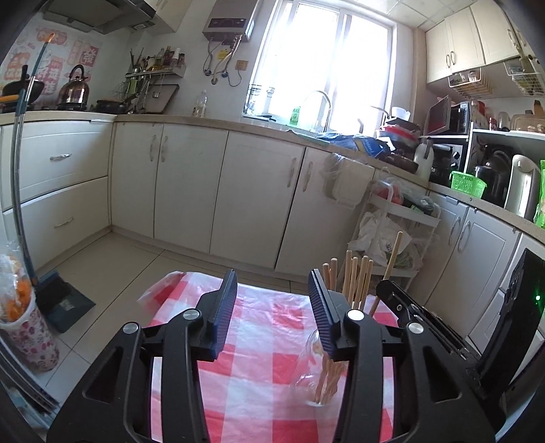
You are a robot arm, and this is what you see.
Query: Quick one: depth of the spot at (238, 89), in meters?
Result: ~1.311 meters
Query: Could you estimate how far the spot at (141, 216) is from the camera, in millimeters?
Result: ~1085 millimeters
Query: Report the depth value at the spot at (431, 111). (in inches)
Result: ~43.0 inches
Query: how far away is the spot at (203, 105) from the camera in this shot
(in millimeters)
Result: ~1274 millimeters
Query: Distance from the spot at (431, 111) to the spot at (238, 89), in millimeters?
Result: ~1501 millimeters
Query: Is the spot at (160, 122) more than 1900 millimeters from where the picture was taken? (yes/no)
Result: No
